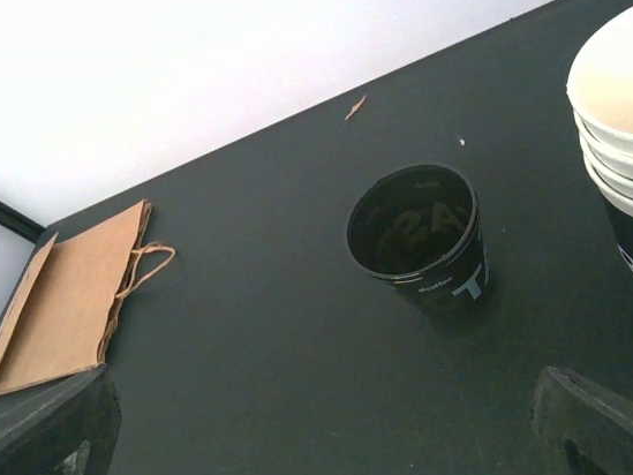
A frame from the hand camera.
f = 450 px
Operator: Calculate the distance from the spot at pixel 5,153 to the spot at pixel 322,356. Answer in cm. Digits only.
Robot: 68.7
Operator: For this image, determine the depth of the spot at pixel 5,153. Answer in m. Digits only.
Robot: 0.748
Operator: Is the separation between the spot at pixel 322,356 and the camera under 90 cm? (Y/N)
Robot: Y
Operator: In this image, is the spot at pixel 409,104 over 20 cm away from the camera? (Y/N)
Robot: Y
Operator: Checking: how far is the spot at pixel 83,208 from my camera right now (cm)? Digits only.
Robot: 85.8
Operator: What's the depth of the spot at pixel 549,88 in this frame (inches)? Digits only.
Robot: 16.3
